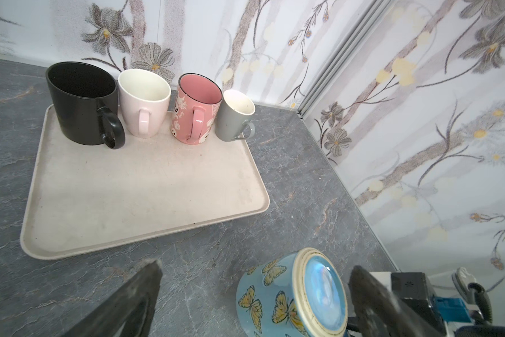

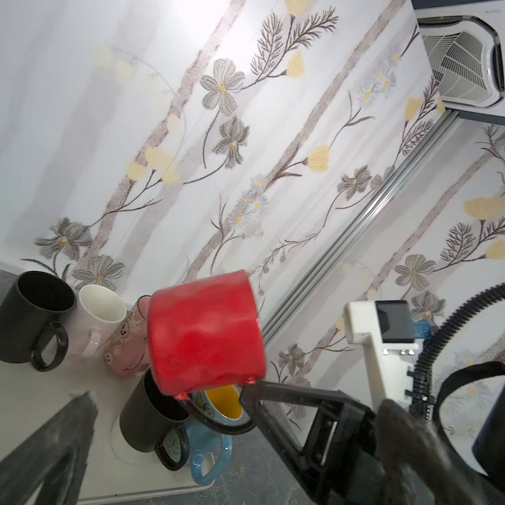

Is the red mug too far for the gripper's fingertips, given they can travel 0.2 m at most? no
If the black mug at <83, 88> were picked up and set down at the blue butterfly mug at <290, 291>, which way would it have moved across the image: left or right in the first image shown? right
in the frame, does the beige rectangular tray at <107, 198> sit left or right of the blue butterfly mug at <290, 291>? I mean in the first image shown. left
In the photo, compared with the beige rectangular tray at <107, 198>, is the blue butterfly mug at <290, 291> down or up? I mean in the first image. down
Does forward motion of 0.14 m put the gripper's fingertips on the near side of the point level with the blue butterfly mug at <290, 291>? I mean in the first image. no
